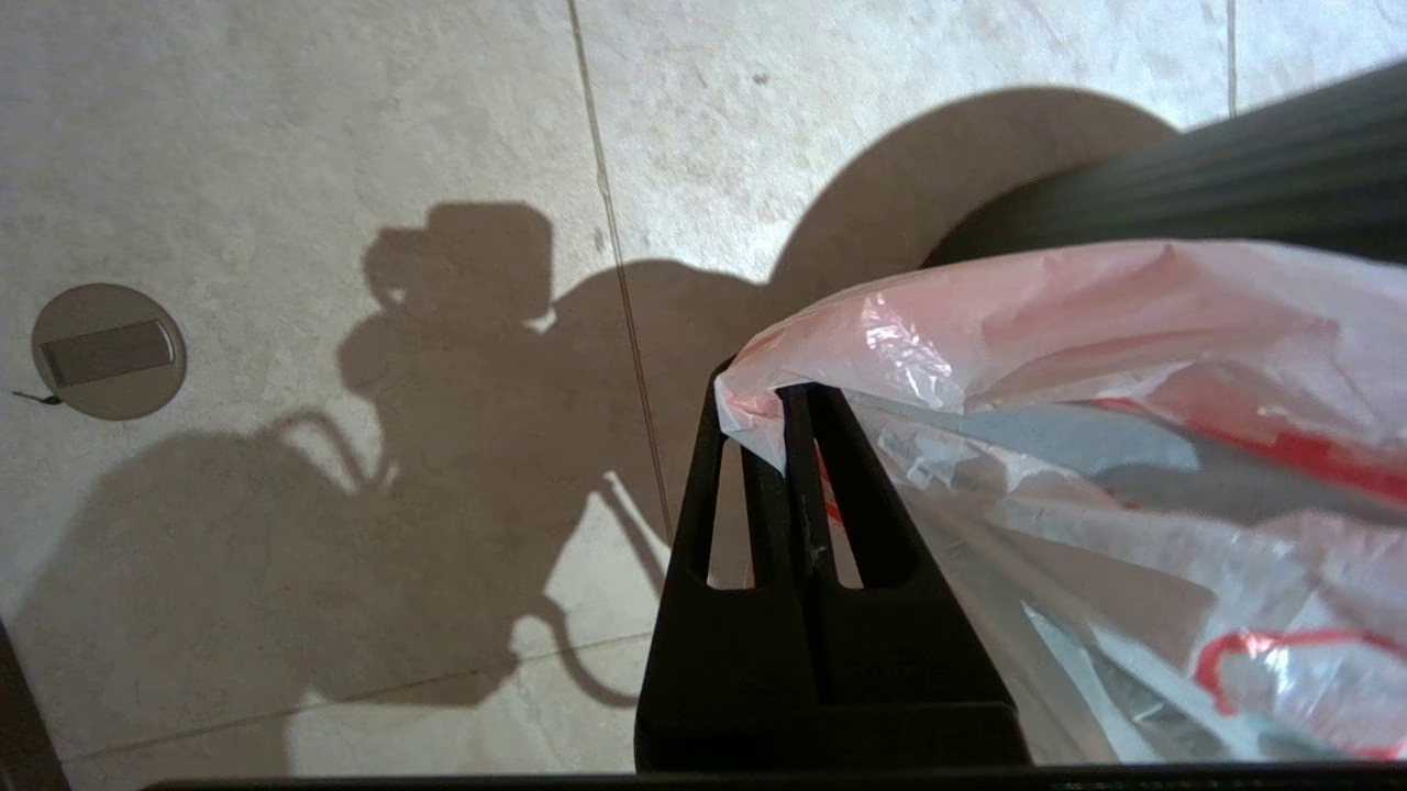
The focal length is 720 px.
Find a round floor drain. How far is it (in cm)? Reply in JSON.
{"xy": [110, 347], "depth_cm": 30.6}
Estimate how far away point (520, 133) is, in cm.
30.8
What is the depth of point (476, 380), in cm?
32.7
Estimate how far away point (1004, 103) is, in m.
0.329
